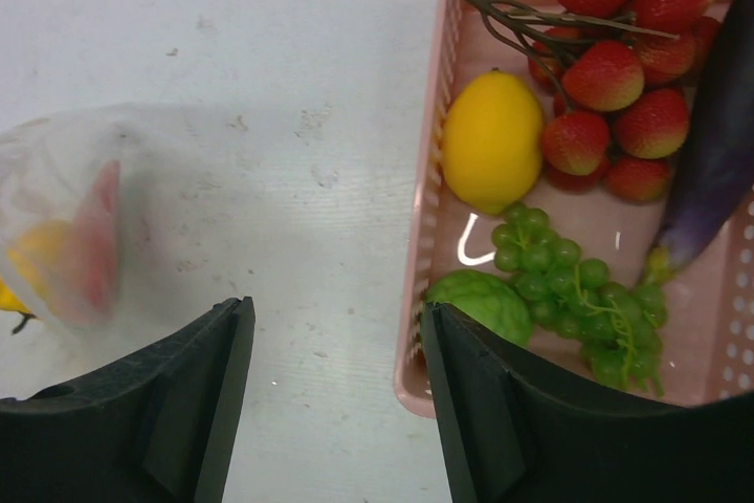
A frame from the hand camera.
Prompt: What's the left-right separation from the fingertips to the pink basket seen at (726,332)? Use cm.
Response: Right: 24.9 cm

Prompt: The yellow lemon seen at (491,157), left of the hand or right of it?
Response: Right

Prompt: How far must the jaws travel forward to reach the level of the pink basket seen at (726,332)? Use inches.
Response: 2.5 in

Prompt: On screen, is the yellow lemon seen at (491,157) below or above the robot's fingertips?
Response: Above

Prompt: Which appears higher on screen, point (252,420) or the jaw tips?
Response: The jaw tips

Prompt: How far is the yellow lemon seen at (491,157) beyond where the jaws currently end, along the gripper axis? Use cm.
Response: 14.3 cm

